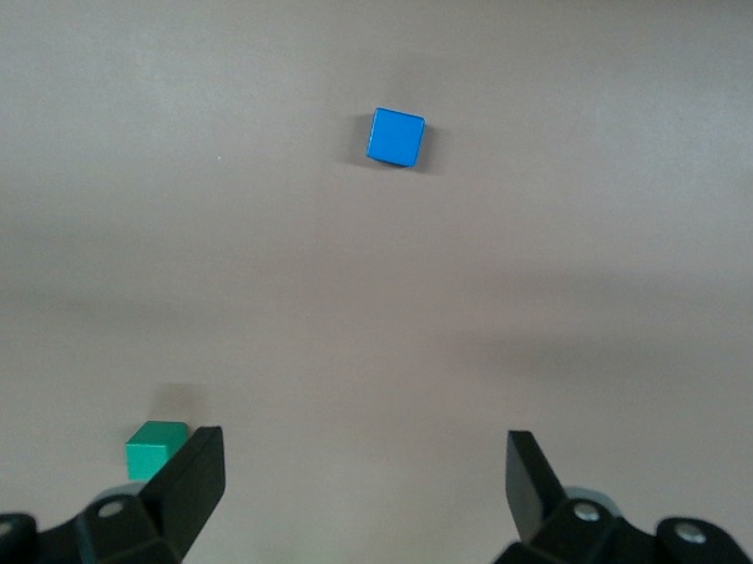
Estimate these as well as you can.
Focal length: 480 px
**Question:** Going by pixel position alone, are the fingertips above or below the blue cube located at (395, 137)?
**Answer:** below

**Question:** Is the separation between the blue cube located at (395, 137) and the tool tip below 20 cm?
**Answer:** nope

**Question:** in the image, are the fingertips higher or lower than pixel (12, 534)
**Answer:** higher

